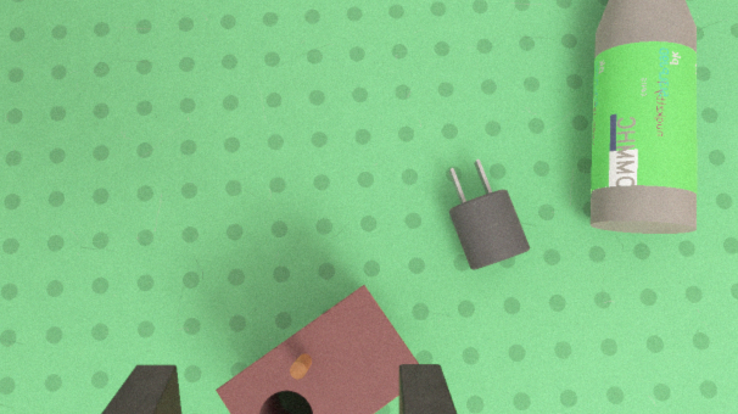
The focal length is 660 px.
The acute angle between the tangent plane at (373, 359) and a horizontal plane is 0°.
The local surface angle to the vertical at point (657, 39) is 80°.
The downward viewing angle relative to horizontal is 82°.
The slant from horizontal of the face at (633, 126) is 33°.
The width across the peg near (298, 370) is 0.5 cm.
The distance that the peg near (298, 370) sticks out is 3.1 cm.
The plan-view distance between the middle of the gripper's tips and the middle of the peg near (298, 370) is 0.4 cm.
